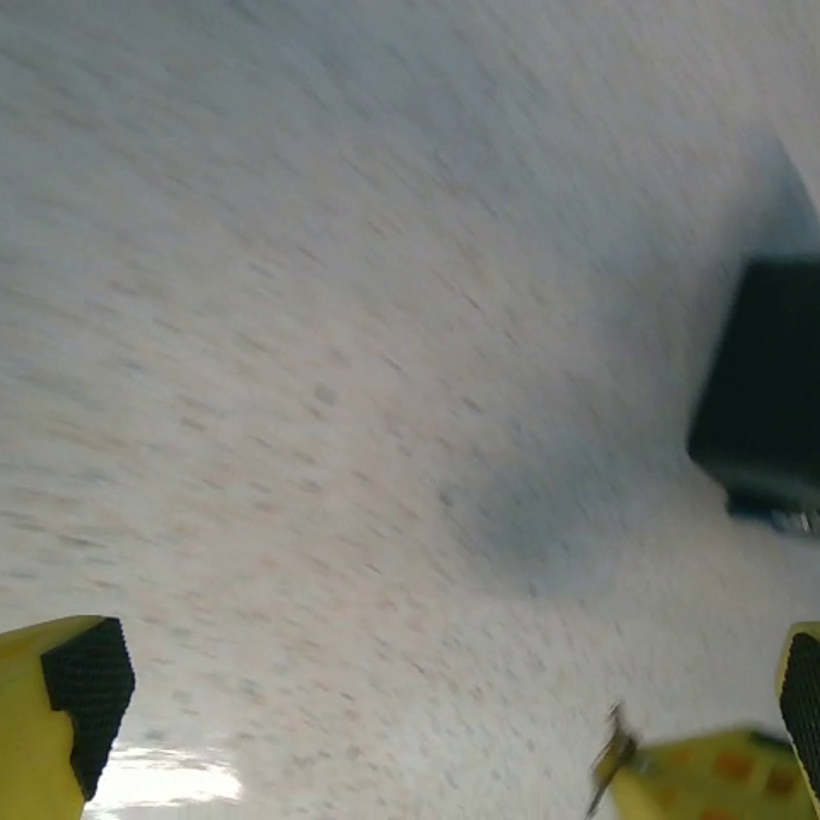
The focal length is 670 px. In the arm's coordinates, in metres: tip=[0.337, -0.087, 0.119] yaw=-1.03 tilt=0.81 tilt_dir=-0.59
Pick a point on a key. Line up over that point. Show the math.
Key: at (614, 764)
Going straight down, the gripper lands at: (161, 493)
Gap right in the picture ≈ 0.092 m
Gap up in the picture ≈ -0.082 m
Picture right, in the arm's axes = (cos(yaw), sin(yaw)) = (cos(-1.03), sin(-1.03)) = (0.515, -0.857)
Picture up, in the arm's axes = (-sin(yaw), cos(yaw)) = (0.857, 0.515)
Move = gap right × picture right + gap up × picture up = 0.092 × (0.515, -0.857) + (-0.082) × (0.857, 0.515) = (-0.023, -0.121) m
Goal = tip + move = (0.337, -0.087) + (-0.023, -0.121) = (0.314, -0.208) m
Length of the move = √((-0.023)² + (-0.121)²) = 0.123 m
Lined up before moving (within 0.02 m)? 0.123 ≥ 0.02, so no
